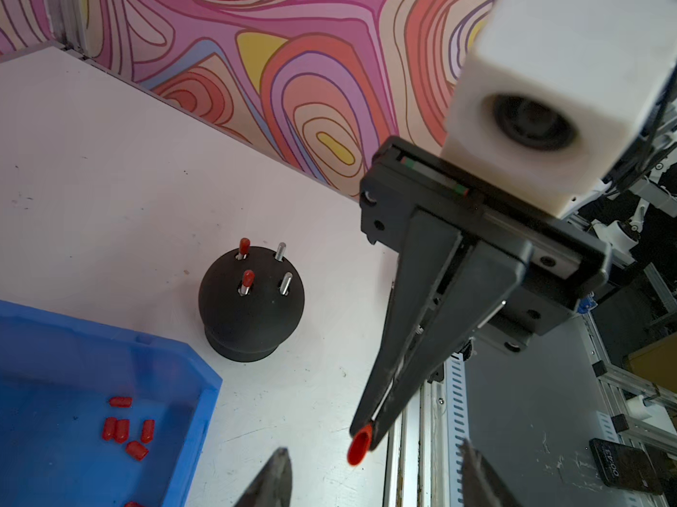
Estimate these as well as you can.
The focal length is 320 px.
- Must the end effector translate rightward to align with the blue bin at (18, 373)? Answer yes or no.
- No.
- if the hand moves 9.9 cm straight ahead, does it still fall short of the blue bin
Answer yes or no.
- Yes.
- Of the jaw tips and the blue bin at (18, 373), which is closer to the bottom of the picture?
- The jaw tips.
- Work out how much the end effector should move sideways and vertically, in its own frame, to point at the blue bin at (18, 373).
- 33.6 cm to the left, 12.0 cm down.
